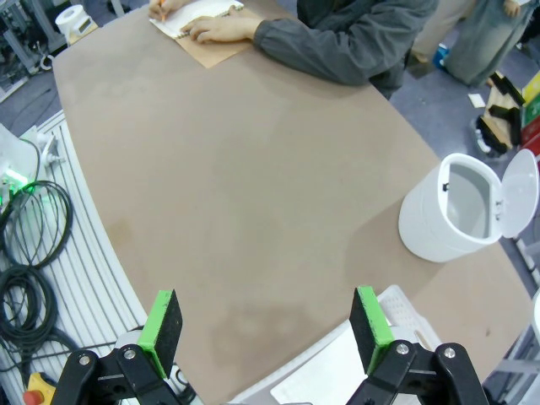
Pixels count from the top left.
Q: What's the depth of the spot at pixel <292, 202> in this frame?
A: 50.1 cm.
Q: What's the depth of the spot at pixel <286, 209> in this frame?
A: 49.7 cm.
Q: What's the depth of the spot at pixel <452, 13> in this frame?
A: 128.9 cm.
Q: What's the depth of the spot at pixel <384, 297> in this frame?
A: 38.4 cm.
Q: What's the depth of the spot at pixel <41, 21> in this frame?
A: 142.3 cm.
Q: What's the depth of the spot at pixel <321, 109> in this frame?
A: 56.6 cm.
